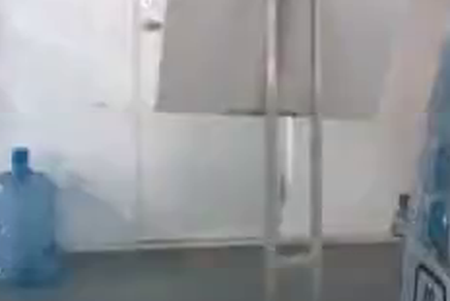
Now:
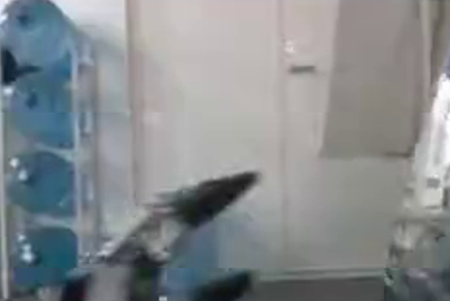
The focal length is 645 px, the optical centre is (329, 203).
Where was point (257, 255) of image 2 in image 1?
[109, 223]
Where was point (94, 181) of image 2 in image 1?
out of view
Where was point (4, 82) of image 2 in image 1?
out of view
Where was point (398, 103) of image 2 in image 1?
[241, 56]
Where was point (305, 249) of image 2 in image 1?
[160, 218]
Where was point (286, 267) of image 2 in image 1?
[139, 236]
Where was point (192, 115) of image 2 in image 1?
[34, 69]
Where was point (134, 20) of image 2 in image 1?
out of view
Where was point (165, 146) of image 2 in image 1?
[1, 102]
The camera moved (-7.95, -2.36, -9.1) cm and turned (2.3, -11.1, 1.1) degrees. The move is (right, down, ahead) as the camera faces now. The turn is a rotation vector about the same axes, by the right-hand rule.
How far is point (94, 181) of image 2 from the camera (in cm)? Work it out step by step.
Match in image 1: out of view, so can't triangulate
Depth ≈ 310.6 cm
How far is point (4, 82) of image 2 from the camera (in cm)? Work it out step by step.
Match in image 1: out of view, so can't triangulate
Depth ≈ 270.7 cm
